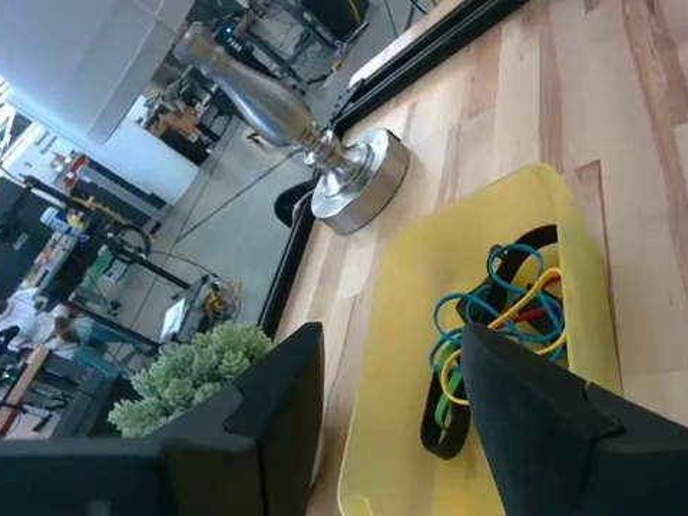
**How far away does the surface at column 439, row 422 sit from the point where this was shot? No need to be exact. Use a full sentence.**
From the viewpoint of this photo, the surface at column 439, row 422 is 27 cm away.

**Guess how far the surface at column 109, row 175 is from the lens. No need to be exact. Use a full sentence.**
In this image, the depth of the surface at column 109, row 175 is roughly 487 cm.

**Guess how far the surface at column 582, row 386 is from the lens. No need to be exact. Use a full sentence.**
The camera sees the surface at column 582, row 386 at a depth of 7 cm.

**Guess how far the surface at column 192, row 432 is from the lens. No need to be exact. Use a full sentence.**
In camera coordinates, the surface at column 192, row 432 has a depth of 6 cm.

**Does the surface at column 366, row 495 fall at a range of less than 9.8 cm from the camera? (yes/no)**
no

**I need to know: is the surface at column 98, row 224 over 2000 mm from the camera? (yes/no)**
yes

